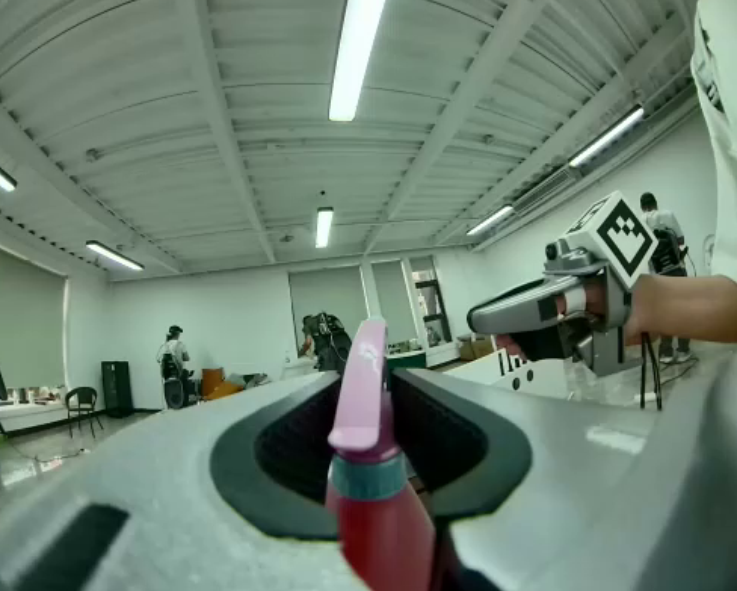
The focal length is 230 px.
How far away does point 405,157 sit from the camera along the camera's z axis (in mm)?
2318

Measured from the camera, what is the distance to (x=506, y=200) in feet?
12.57

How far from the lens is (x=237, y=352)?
158.99 inches

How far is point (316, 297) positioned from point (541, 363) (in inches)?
159.25

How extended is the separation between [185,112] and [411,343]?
5.29m

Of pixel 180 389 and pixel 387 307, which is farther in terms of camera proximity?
pixel 387 307

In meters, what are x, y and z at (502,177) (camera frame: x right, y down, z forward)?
(2.173, -1.823, 3.061)

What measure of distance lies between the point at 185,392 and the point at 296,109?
170.59 inches

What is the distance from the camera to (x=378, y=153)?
216.0cm

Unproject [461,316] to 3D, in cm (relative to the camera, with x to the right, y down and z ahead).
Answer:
(222.5, 53.9, 532.8)

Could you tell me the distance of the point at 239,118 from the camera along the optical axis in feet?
4.39

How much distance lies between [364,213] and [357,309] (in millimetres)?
2207

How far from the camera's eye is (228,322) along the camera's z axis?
4.09 m

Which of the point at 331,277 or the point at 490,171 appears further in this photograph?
the point at 331,277

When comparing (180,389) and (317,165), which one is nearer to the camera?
(317,165)

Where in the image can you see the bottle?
(375,516)

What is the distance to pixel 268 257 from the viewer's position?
4287mm

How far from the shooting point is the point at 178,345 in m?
3.13
